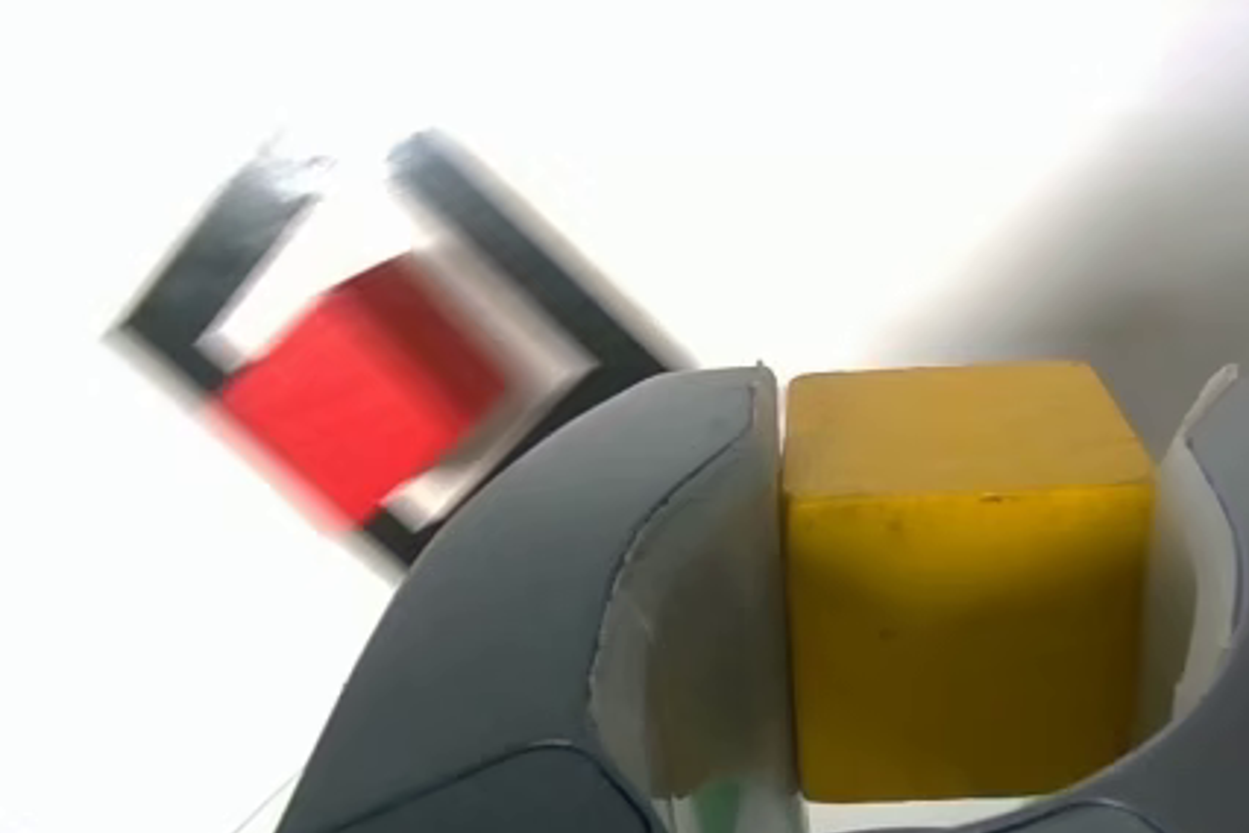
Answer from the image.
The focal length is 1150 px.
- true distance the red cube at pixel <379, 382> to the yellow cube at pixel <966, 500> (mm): 167
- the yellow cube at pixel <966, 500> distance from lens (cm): 10.4
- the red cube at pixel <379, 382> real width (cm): 5.2
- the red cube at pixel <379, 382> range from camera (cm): 23.6
